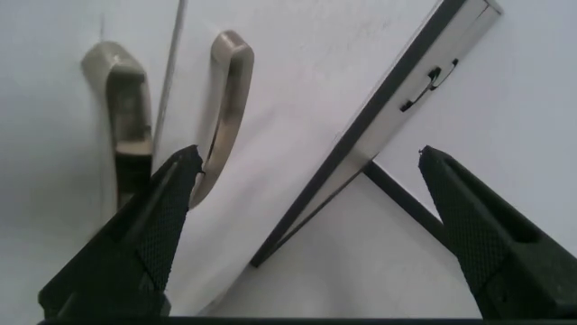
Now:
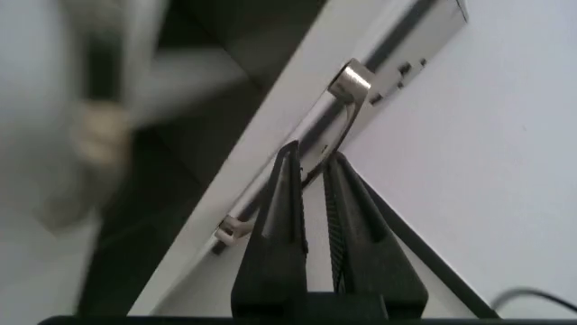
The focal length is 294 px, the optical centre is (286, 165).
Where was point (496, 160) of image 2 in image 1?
[545, 159]
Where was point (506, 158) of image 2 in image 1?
[557, 157]
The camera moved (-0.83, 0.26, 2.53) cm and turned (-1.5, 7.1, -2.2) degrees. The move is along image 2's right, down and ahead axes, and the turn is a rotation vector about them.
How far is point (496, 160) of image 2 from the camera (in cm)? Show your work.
Same point in image 1: (545, 159)
Lens distortion: small
Without the rotation = (545, 159) rotated by (1.5, -7.1, 2.2) degrees = (487, 161)
Shift in x = 487 − 496 = -9 px, too small to triangulate
Depth ≈ 95.1 cm
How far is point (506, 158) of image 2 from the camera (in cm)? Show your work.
Same point in image 1: (557, 157)
Lens distortion: small
Without the rotation = (557, 157) rotated by (1.5, -7.1, 2.2) degrees = (497, 159)
Shift in x = 497 − 506 = -9 px, too small to triangulate
Depth ≈ 93.3 cm
